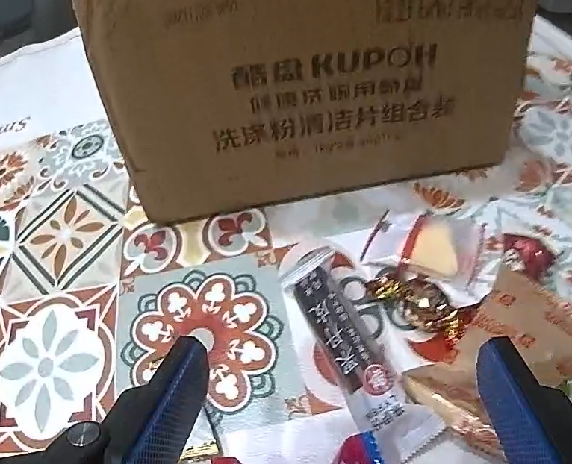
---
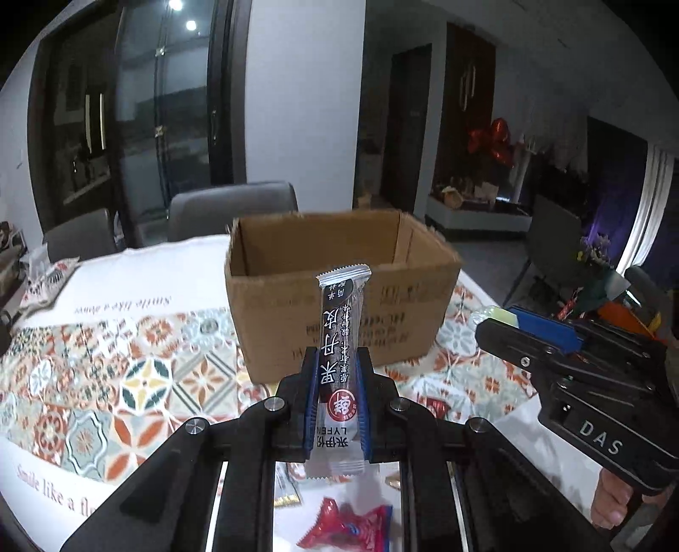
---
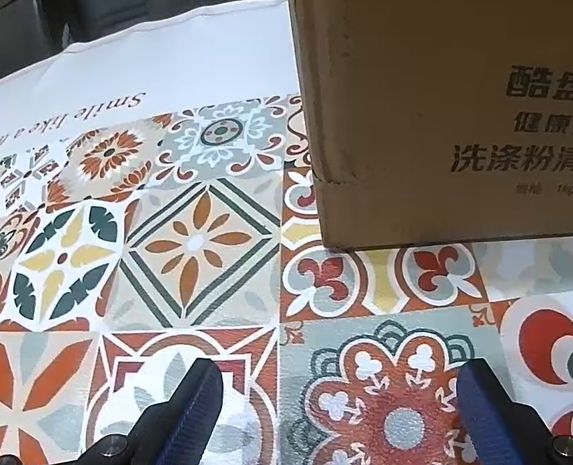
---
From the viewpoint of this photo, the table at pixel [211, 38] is 41.5 cm away.
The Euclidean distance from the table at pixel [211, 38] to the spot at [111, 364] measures 36.7 cm.
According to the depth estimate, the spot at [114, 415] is 15.3 cm from the camera.
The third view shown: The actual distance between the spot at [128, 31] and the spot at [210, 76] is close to 27.6 cm.
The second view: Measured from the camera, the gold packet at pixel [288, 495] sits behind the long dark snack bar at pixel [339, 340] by 6.2 cm.
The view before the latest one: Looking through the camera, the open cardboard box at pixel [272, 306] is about 21.7 cm away.
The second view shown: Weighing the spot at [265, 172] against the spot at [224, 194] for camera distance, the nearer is the spot at [224, 194].
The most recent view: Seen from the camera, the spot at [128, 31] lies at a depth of 51.1 cm.
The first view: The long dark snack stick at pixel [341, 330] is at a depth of 19.6 cm.
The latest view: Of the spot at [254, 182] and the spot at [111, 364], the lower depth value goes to the spot at [111, 364].
